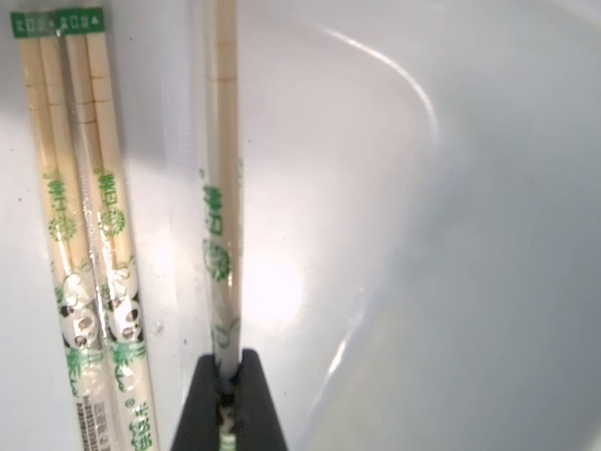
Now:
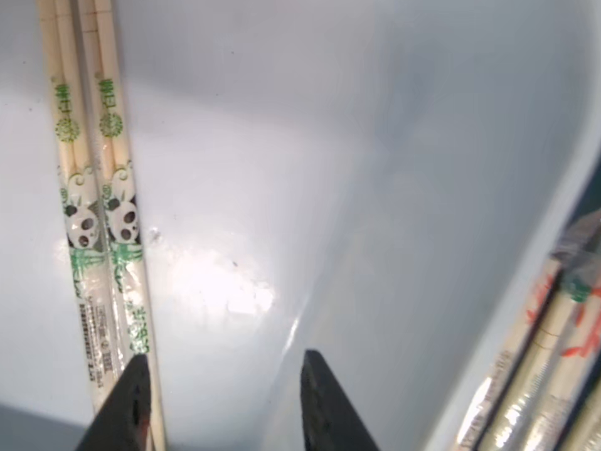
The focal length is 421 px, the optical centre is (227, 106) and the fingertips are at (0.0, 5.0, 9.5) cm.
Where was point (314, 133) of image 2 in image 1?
[335, 215]
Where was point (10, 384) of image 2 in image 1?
out of view
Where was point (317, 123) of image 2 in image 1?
[339, 205]
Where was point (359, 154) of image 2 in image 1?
[387, 243]
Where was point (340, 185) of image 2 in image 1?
[366, 274]
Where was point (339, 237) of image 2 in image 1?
[362, 326]
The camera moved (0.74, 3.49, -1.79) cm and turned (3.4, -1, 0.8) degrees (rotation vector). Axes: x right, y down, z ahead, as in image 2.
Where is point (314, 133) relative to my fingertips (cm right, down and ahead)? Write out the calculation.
Same point in image 1: (335, 215)
Lens distortion: small
Without the rotation = (335, 215) rotated by (-3.4, 1, -0.8) degrees = (347, 241)
Disparity in y = 241 - 133 = 108 px
Pixels from centre = 241 - 106 = 135 px
Depth = (focal length * move down - pixels from centre * move ahead) / disparity = (421 * 3.49 - 135 * (-1.79)) / 108 = (1469.29 - (-241.65)) / 108 = 1710.94 / 108 = 15.8 cm
Right of the camera = (x - centre x) * depth / focal length = (314 - 227) * 15.8 / 421 = 3.3 cm
Down from the camera = (y - centre y) * depth / focal length = (133 - 106) * 15.8 / 421 = 1.0 cm
From the fingertips = (right, down, depth) - fingertips = (3.3, 1.0, 15.8) - (0.0, 5.0, 9.5) = (3.3, -4.0, 6.3) cm
Between the fingers? no
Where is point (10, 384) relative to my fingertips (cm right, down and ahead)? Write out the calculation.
Same point in image 1: out of view, so can't triangulate
Estimated depth ~ 16.9 cm
Right of the camera ~ -8.7 cm
Down from the camera ~ 10.4 cm
From the fingertips = (right, down, depth) - fingertips = (-8.7, 10.4, 16.9) - (0.0, 5.0, 9.5) = (-8.7, 5.4, 7.4) cm
Between the fingers? no
